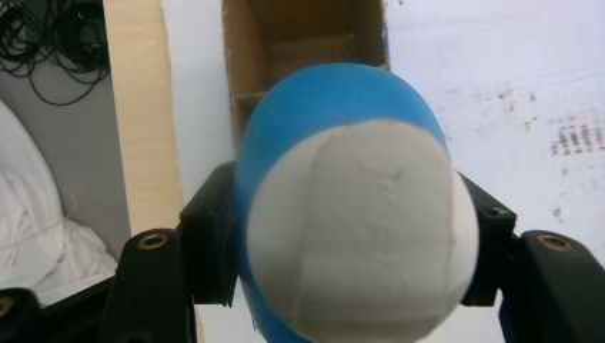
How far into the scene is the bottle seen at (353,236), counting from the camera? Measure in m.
~0.061 metres.
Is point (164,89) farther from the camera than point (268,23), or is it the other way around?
Point (164,89).
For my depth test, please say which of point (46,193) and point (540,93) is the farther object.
Point (46,193).
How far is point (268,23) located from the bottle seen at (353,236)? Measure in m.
~0.295 metres.
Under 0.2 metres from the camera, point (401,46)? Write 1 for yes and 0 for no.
0
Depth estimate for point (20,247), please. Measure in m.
~1.052 metres.
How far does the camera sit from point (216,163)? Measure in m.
~0.369 metres.
